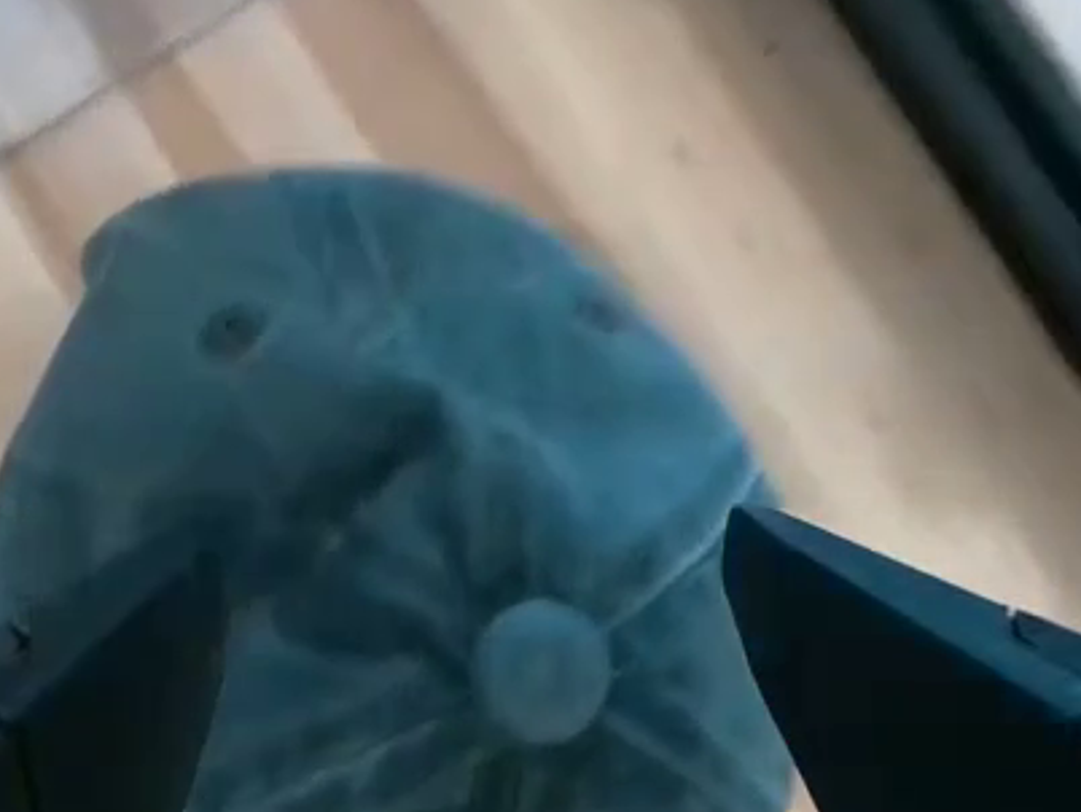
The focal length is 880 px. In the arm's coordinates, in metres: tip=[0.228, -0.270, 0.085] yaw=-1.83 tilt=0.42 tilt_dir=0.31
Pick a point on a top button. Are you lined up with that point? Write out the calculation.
Top button: pixel (539, 665)
Where the gripper would land: (506, 532)
Gap right in the image ≈ 0.004 m
Gap up in the image ≈ -0.016 m
Image right, in the arm's axes = (cos(yaw), sin(yaw)) = (cos(-1.83), sin(-1.83)) = (-0.256, -0.967)
Image up, in the arm's axes = (-sin(yaw), cos(yaw)) = (0.967, -0.256)
Move = gap right · image right + gap up · image up = 0.004 · (-0.256, -0.967) + (-0.016) · (0.967, -0.256) = (-0.016, 0.000) m
Goal = tip + move = (0.228, -0.270) + (-0.016, 0.000) = (0.212, -0.270) m
Distance to move = √((-0.016)² + 0.000²) = 0.016 m
Lined up (within 0.02 m)? 0.016 < 0.02, so yes
